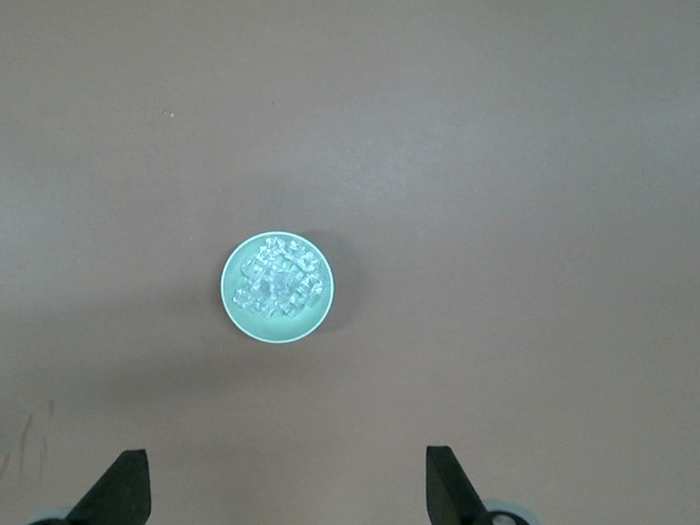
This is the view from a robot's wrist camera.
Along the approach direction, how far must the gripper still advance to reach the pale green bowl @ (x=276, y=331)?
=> approx. 16.8in
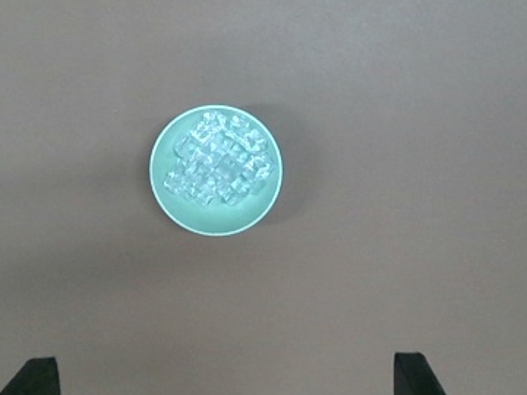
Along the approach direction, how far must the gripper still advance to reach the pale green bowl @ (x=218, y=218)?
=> approx. 17.3in
